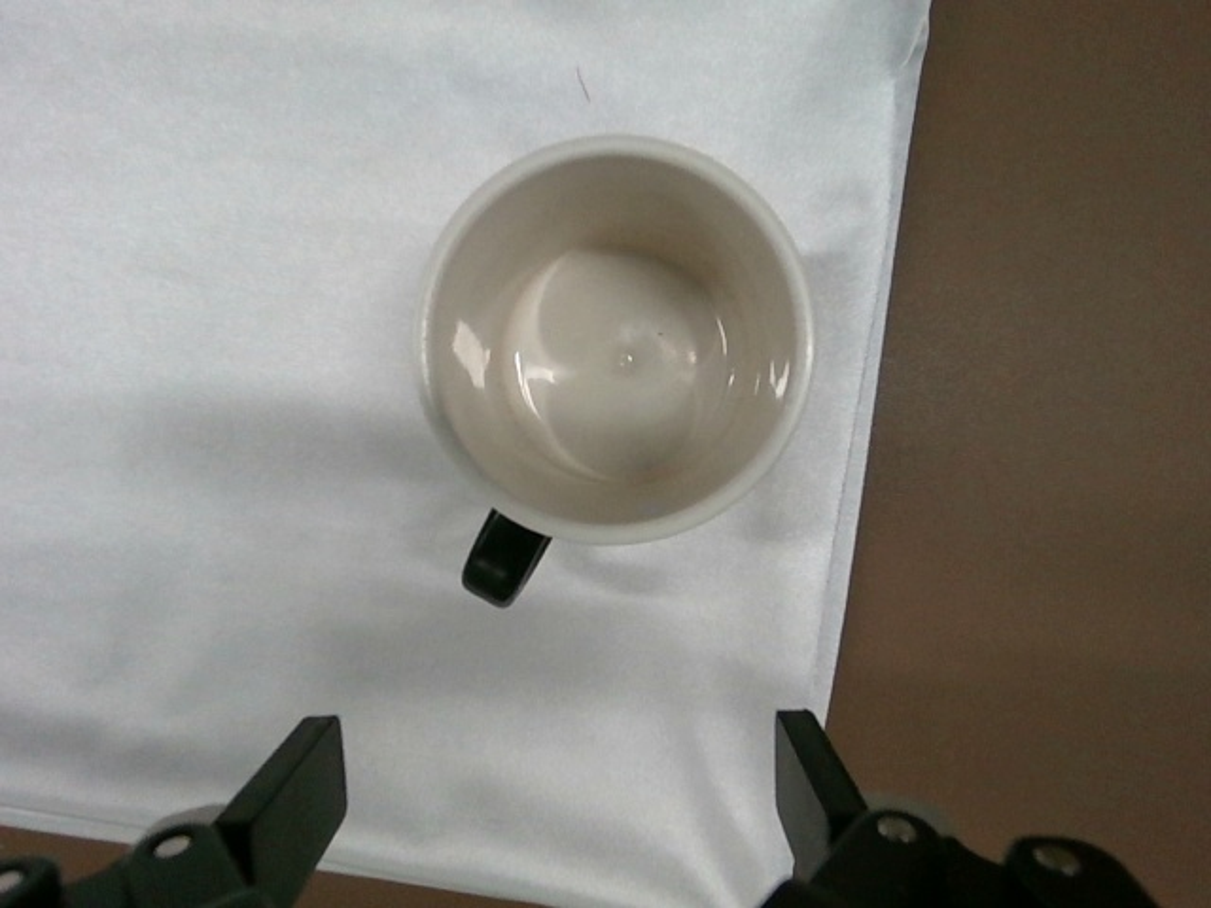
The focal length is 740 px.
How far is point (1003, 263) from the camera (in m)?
0.248
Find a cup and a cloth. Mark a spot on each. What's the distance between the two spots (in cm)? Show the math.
Cup: at (615, 331), depth ≈ 25.0 cm
Cloth: at (237, 519), depth ≈ 26.3 cm
Gap across the image ≈ 15.1 cm
Depth gap = 26.3 - 25.0 = 1.3 cm
Straight-line distance = √(gap across the image² + depth gap²) = √(15.1² + 1.3²) = 15.2 cm
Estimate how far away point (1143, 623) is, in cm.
25.3
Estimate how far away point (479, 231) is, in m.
0.190
